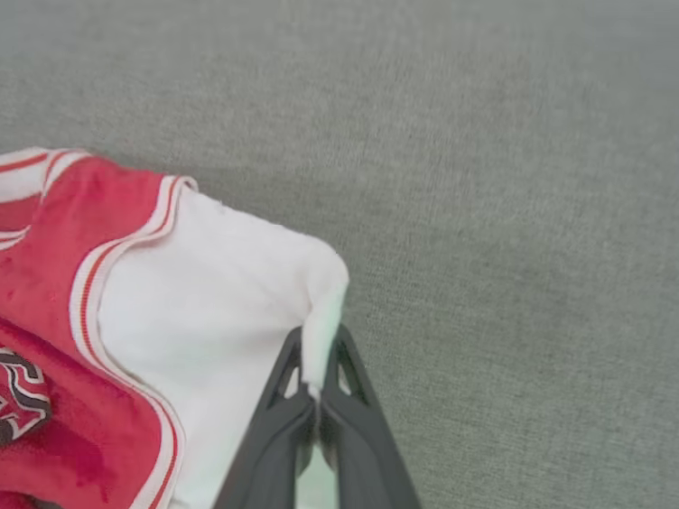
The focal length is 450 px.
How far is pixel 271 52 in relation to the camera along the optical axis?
25.3 centimetres

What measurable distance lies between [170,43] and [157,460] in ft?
0.736

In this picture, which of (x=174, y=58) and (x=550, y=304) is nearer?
(x=550, y=304)

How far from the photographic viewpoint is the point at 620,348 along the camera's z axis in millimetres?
197

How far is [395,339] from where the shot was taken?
20.0cm

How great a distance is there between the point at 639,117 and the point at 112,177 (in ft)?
0.828

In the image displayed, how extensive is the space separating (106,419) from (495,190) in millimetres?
207

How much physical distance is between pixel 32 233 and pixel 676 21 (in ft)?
1.137

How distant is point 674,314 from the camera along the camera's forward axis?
0.201m

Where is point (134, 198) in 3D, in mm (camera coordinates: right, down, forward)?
(-86, -24, 183)

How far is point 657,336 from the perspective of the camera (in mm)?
198

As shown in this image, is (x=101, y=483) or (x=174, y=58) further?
(x=174, y=58)

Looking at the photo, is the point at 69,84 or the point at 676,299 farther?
the point at 69,84

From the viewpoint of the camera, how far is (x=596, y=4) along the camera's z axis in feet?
0.853

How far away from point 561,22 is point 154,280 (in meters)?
0.247

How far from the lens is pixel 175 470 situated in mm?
176

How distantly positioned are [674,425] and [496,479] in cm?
7.8

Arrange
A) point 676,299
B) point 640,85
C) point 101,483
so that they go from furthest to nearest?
point 640,85 → point 676,299 → point 101,483

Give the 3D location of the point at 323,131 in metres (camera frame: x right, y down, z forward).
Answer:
(-0.008, -0.062, 0.233)

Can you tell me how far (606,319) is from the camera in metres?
0.201

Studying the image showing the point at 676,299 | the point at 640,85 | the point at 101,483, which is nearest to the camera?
the point at 101,483

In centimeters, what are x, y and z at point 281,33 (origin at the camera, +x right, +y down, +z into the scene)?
(-3.3, -12.2, 25.7)

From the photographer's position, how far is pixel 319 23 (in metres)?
0.258
